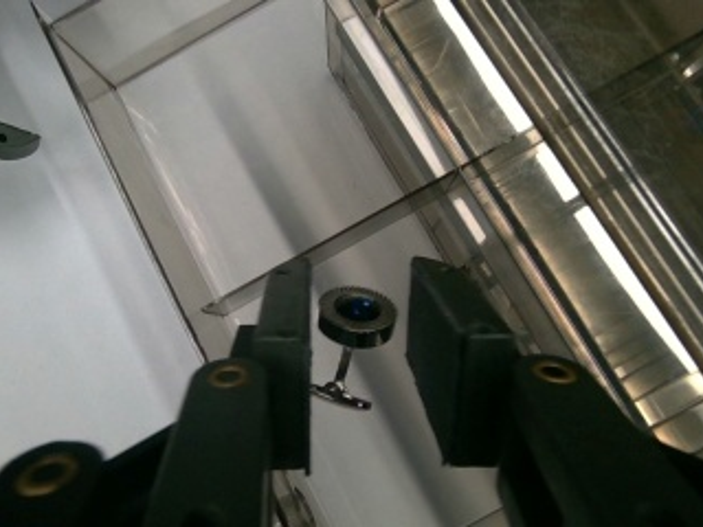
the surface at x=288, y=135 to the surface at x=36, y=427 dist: 155 mm
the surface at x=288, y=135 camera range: 201 mm
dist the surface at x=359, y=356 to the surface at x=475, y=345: 117 mm
